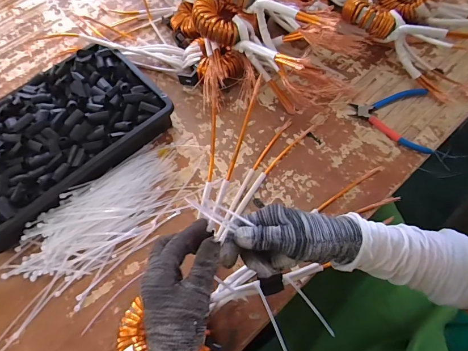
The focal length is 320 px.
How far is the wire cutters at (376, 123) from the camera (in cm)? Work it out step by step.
Edges: (349, 105), (432, 152)
Physical span ≈ 16.8 cm
Apparent span = √((432 − 349)² + (152 − 105)²) = 95 px
Distance from the camera = focal length × physical span / apparent span = 320 × 16.8 / 95 = 56.6 cm
